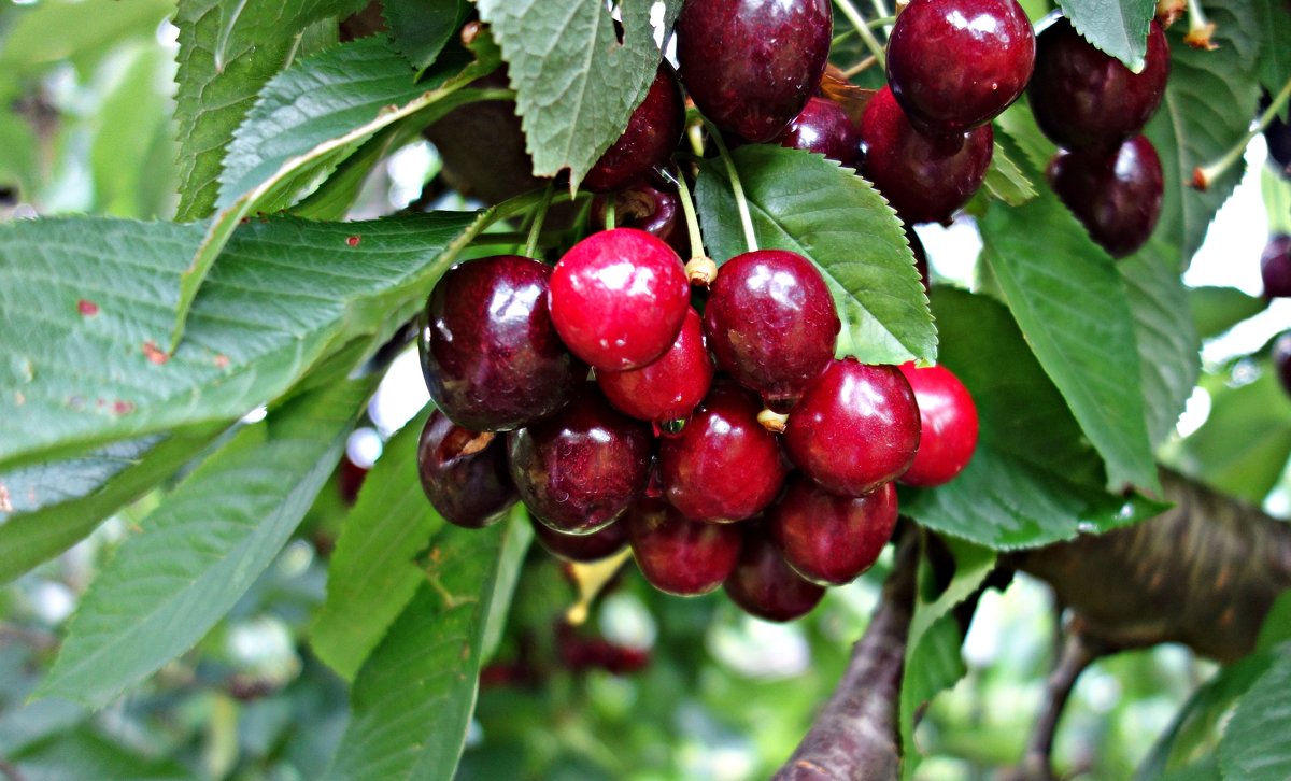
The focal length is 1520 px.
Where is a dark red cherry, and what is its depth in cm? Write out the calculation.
Location: (496, 346)
Opposite edges: (478, 259), (514, 427)
Size in pixels = sqrt((514 - 478)^2 + (427 - 259)^2) = 172 px
Real size ≈ 2.3 cm
Distance from the camera = focal length * real size / size in pixels = 1520 * 2.3 / 172 = 20.3 cm
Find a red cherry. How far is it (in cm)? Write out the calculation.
Location: (854, 427)
Opposite edges: (809, 477), (903, 375)
Size in pixels = sqrt((903 - 809)^2 + (477 - 375)^2) = 139 px
Real size ≈ 2.0 cm
Distance from the camera = focal length * real size / size in pixels = 1520 * 2.0 / 139 = 21.9 cm
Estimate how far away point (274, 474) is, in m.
0.255
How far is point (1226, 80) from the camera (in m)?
0.295
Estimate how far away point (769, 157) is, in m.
0.224
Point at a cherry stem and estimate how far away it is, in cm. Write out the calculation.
Location: (736, 188)
Opposite edges: (711, 123), (755, 251)
Size in pixels = sqrt((755 - 711)^2 + (251 - 123)^2) = 135 px
Real size ≈ 2.0 cm
Distance from the camera = focal length * real size / size in pixels = 1520 * 2.0 / 135 = 22.5 cm
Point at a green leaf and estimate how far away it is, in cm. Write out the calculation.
Location: (202, 548)
Opposite edges: (64, 695), (360, 380)
Size in pixels = sqrt((360 - 64)^2 + (695 - 380)^2) = 432 px
Real size ≈ 7.0 cm
Distance from the camera = focal length * real size / size in pixels = 1520 * 7.0 / 432 = 24.6 cm
